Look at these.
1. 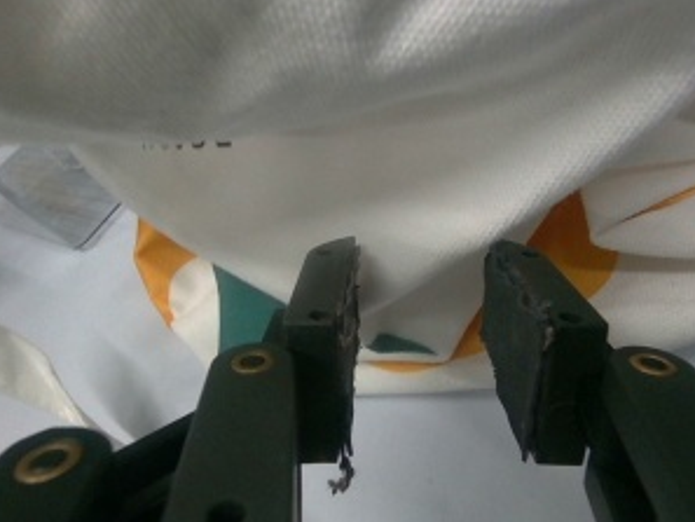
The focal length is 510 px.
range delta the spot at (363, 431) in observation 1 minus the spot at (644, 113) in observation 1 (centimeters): 9.1
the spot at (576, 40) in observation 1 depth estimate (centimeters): 7.9
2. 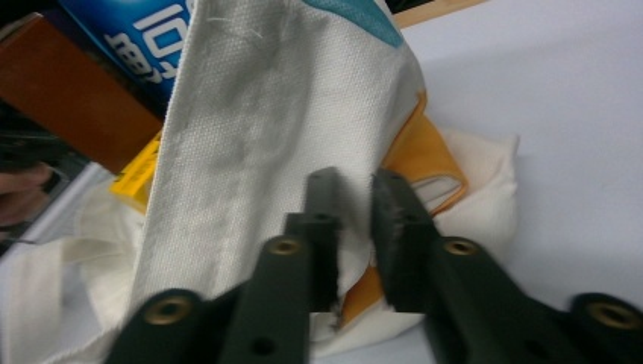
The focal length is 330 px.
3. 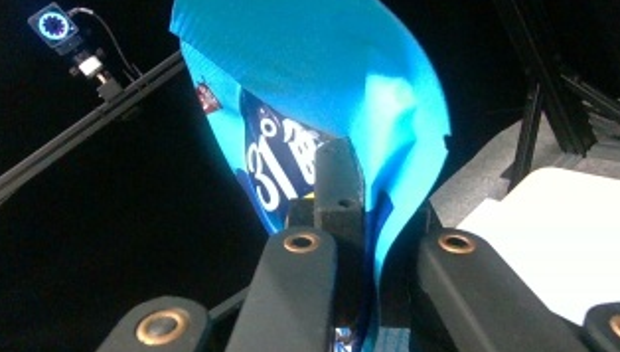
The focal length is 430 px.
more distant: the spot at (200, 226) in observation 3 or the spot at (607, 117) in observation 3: spot at (607, 117) in observation 3
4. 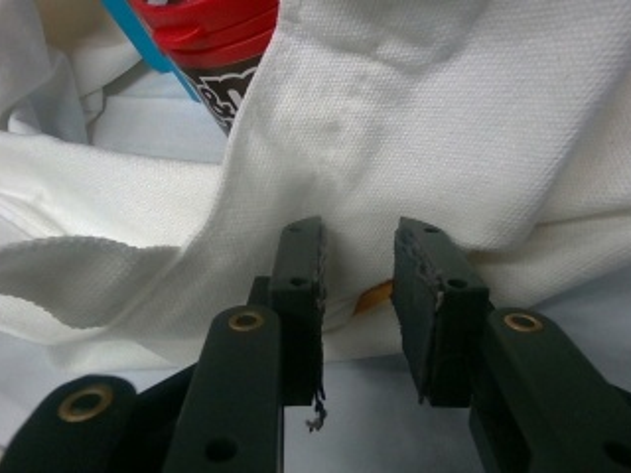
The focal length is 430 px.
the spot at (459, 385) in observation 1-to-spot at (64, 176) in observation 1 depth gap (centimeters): 15.5
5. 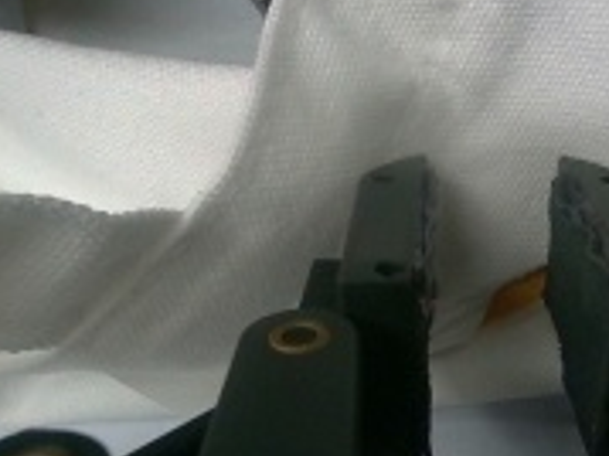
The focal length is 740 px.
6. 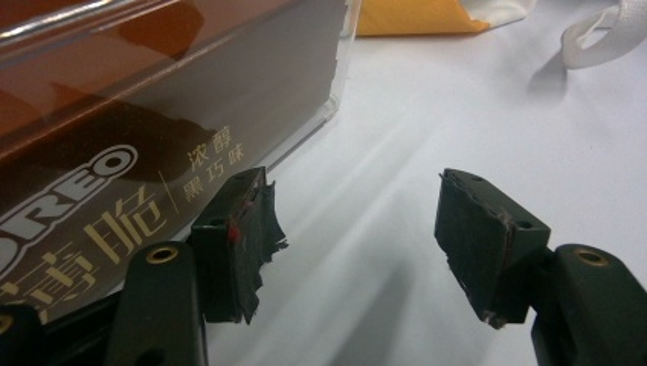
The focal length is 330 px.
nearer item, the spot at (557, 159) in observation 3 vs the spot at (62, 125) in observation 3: spot at (62, 125) in observation 3
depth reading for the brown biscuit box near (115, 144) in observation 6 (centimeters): 7.0
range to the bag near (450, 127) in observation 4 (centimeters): 8.8
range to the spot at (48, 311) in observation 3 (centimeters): 105.1
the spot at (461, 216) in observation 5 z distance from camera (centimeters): 10.4
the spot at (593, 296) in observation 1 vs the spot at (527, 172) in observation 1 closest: spot at (527, 172) in observation 1
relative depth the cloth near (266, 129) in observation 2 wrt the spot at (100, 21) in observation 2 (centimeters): -8.9
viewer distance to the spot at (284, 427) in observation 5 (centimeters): 6.0
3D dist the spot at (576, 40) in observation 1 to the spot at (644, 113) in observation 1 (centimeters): 1.7
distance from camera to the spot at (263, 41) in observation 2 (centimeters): 10.2
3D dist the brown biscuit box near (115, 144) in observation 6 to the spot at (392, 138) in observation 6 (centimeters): 11.5
